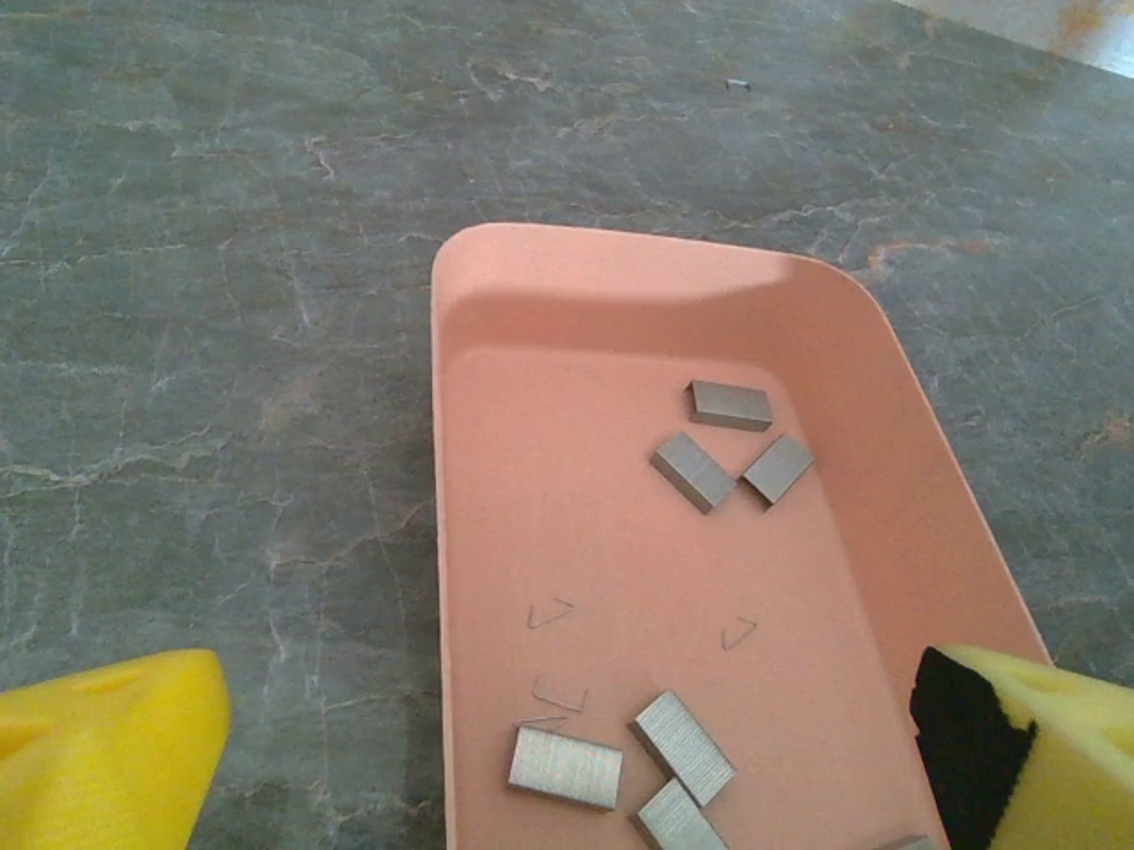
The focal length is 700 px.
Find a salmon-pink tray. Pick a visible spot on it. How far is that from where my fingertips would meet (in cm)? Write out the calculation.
Where the fingertips would meet: at (567, 684), depth ≈ 9.4 cm
Salmon-pink tray: at (585, 532), depth ≈ 18.8 cm
Ahead = object depth - fingertip depth = 18.8 - 9.4 = 9.4 cm
Right of the fingertips ≈ 0.6 cm
Down from the fingertips ≈ -0.6 cm
Total distance = sqrt(ahead^2 + right^2 + down^2) = sqrt(9.4^2 + 0.6^2 + (-0.6)^2) = 9.4 cm
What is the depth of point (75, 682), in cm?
8.1
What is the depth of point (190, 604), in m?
0.15
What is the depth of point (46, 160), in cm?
21.3
